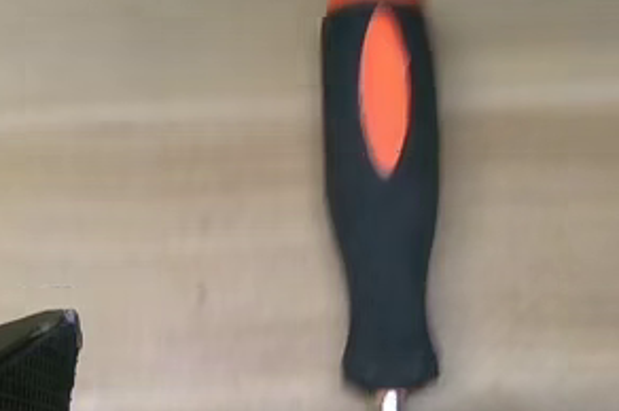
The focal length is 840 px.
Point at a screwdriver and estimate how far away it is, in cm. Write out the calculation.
Position in the image: (378, 94)
Endpoints: (343, 364), (438, 362)
Size in pixels = sqrt((438 - 343)**2 + (364 - 362)**2) = 95 px
Physical size ~ 1.9 cm
Depth = focal length * physical size / size in pixels = 840 * 1.9 / 95 = 16.8 cm
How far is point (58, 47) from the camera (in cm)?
19.7
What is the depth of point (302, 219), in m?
0.183
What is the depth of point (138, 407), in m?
0.174
